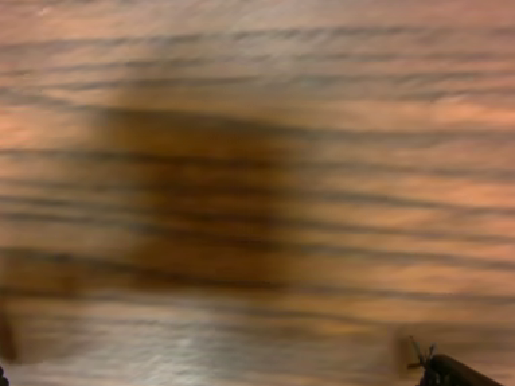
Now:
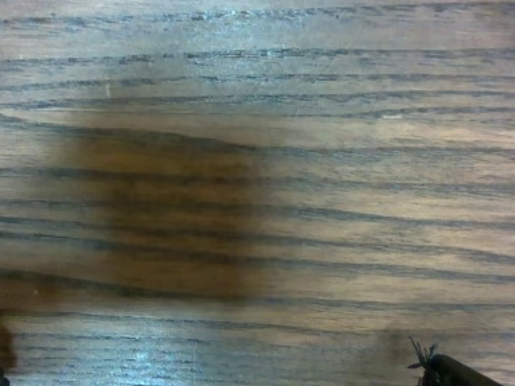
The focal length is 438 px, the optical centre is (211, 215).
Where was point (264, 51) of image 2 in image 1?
[316, 30]
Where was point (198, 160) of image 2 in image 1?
[246, 144]
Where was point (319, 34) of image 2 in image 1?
[375, 11]
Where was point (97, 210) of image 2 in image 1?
[144, 194]
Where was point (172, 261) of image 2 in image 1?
[218, 247]
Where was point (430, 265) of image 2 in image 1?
[487, 256]
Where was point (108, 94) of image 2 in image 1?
[156, 76]
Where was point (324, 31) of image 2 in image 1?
[381, 9]
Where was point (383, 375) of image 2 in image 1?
hidden
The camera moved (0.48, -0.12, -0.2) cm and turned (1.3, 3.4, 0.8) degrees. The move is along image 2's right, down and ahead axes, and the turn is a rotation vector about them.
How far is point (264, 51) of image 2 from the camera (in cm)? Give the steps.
Match in image 1: (316, 30)
Lens distortion: small
Corrected for the turn = (316, 30) rotated by (-1.3, -3.4, -0.8) degrees = (286, 43)
Shift in x = 286 - 264 = 22 px
Pixels from centre = 286 - 211 = 75 px
Depth = (focal length * move right - pixels from centre * move ahead) / shift = (438 * 0.48 - 75 * (-0.2)) / 22 = (210.24 - (-15)) / 22 = 225.24 / 22 = 10.2 cm
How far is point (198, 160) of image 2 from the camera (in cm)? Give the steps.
Match in image 1: (246, 144)
Lens distortion: small
Corrected for the turn = (246, 144) rotated by (-1.3, -3.4, -0.8) degrees = (219, 154)
Shift in x = 219 - 198 = 21 px
Pixels from centre = 219 - 211 = 8 px
Depth = (focal length * move right - pixels from centre * move ahead) / shift = (438 * 0.48 - 8 * (-0.2)) / 21 = (210.24 - (-1.6)) / 21 = 211.84 / 21 = 10.1 cm
